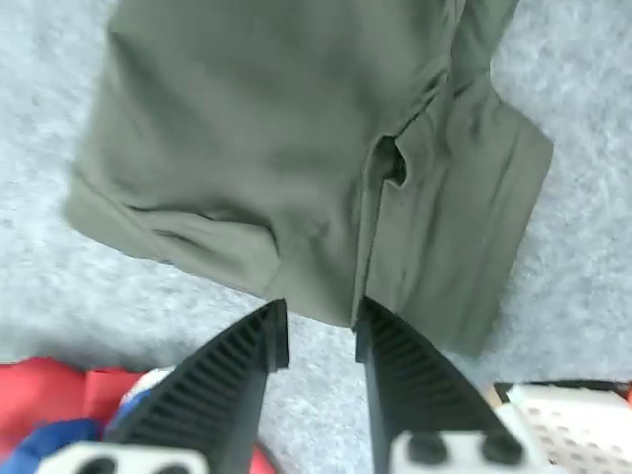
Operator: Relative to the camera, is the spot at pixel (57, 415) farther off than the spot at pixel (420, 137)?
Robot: Yep
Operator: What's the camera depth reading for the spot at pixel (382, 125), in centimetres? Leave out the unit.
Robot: 21.0
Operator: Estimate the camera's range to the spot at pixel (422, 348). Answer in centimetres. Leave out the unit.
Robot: 10.7
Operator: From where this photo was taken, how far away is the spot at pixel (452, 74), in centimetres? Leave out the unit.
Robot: 20.2
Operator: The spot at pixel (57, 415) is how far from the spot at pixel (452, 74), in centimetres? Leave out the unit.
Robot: 26.9
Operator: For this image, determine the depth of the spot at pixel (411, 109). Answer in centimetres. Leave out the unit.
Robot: 20.5
